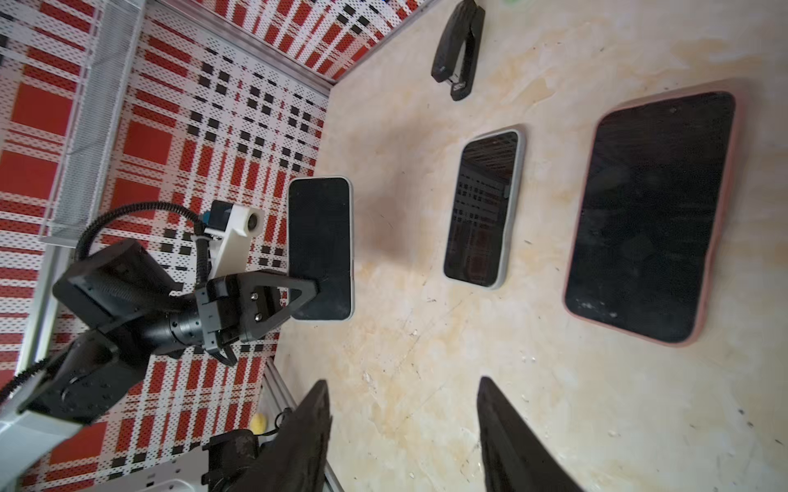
- How far must the end effector move forward until its tips are level with the phone located at (319, 238)? Give it in m.
= 0.212
- sideways move needed to align with the phone located at (319, 238)? Give it in m. Count left as positive.
= 0.084
